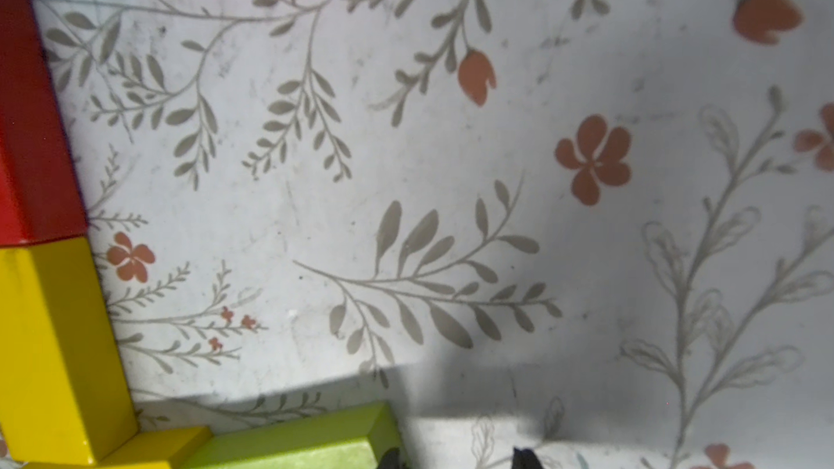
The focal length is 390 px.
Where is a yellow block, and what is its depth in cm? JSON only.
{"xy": [27, 290], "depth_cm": 10.1}
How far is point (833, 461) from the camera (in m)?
0.097
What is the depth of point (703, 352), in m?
0.096
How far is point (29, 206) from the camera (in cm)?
9.7
